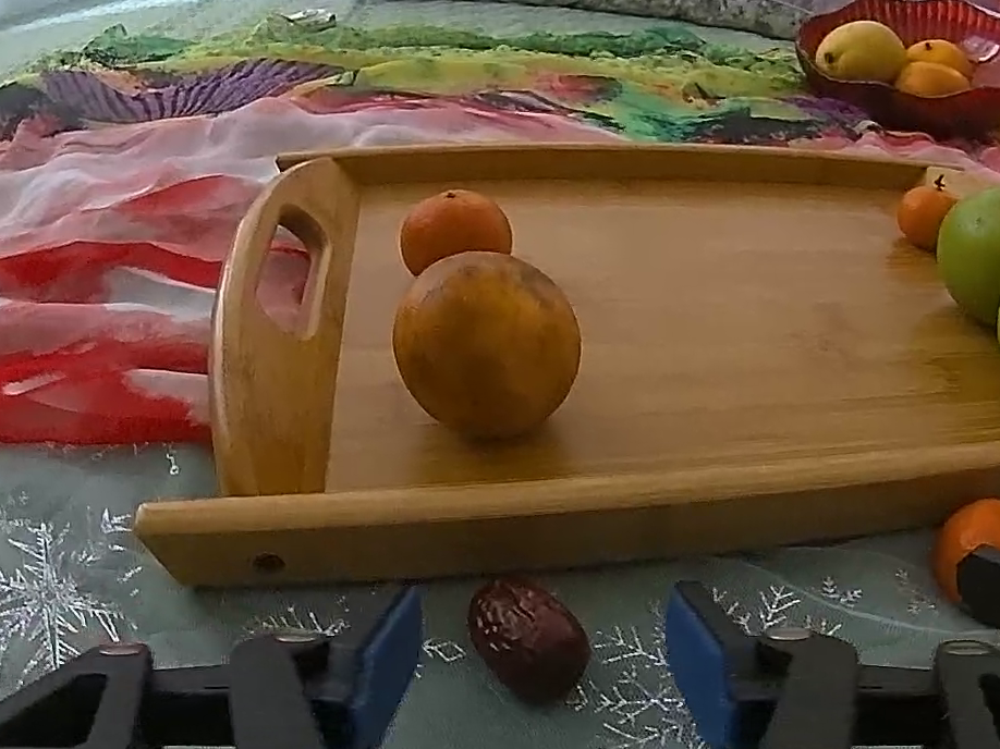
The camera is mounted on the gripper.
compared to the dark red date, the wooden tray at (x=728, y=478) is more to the right in this shot.
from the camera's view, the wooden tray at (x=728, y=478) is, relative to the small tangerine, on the right.
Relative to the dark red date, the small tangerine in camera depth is farther.
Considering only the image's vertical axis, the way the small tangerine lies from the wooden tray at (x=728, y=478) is up.
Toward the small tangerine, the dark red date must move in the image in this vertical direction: up.
